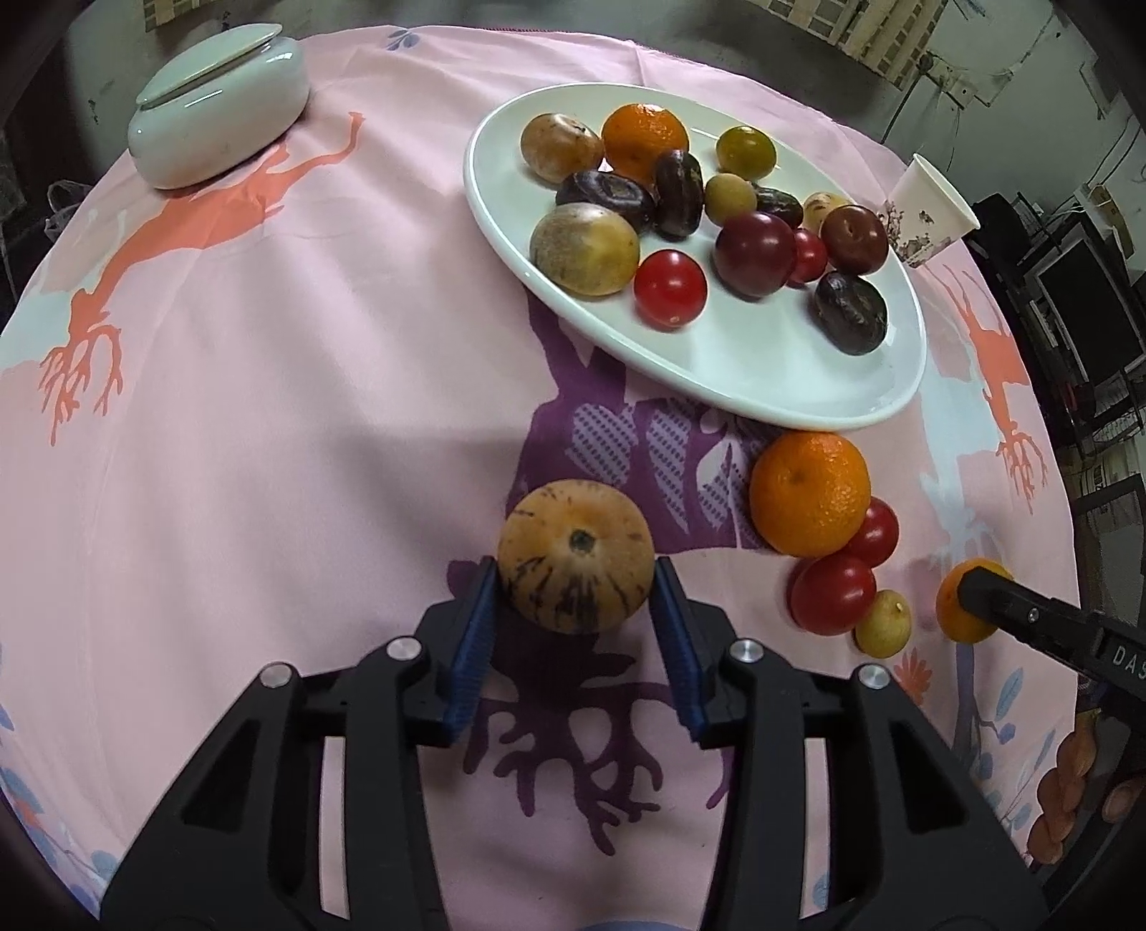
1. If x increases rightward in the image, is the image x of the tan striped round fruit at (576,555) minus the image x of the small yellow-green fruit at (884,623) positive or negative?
negative
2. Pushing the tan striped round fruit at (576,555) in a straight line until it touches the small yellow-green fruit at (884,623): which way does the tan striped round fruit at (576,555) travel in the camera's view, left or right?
right
